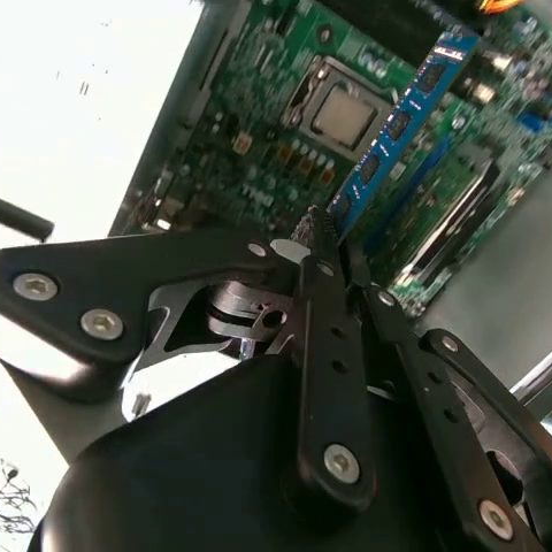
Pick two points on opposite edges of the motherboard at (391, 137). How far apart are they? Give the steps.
Physical size ≈ 26.0 cm
Endpoints: (202, 81), (534, 180)
Size in the image = √((534 − 202)² + (180 − 81)²) = 346 px
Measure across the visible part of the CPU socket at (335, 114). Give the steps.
Physical size ≈ 5.2 cm
Endpoints: (320, 142), (357, 75)
Size in the image = √((357 − 320)² + (142 − 75)²) = 77 px
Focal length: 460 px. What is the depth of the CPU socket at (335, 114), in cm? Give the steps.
Depth = focal length × physical size / size in the image = 460 × 5.2 / 77 = 31.1 cm
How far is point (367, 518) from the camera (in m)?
0.067
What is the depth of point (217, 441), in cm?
6.8
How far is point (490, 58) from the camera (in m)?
0.292
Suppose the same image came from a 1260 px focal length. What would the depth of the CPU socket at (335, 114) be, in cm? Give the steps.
Depth = focal length × physical size / size in the image = 1260 × 5.2 / 77 = 85.1 cm
